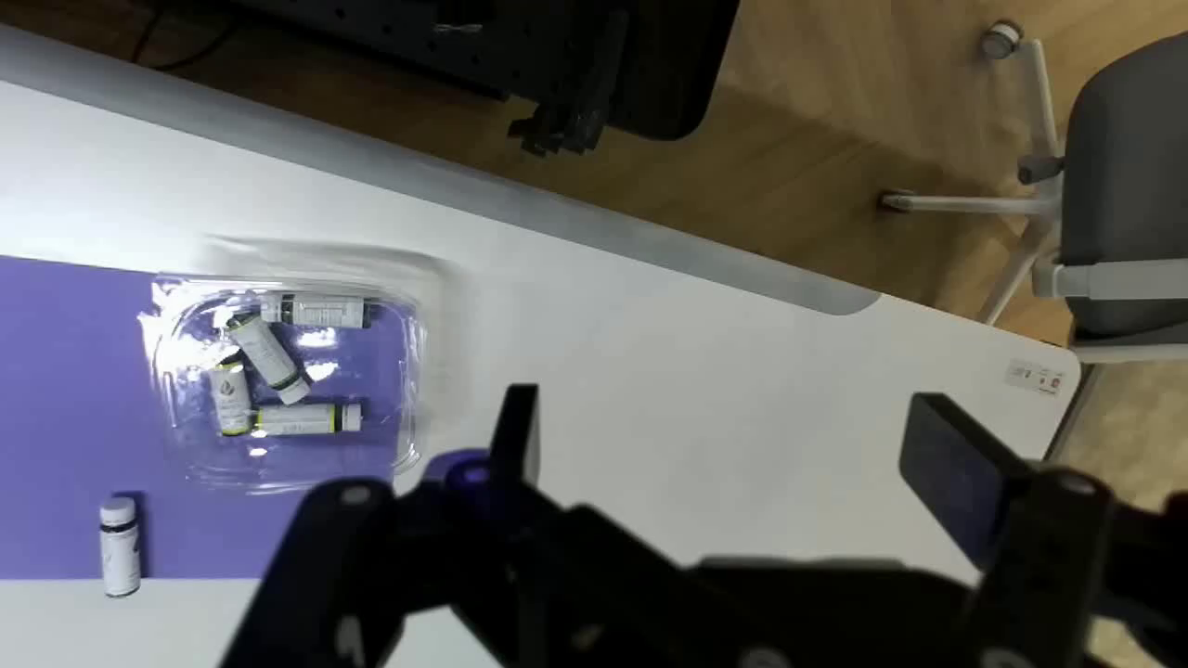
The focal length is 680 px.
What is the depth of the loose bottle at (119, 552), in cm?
57.1
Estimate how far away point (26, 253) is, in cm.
47.8
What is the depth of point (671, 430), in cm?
67.9
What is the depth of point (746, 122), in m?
1.484
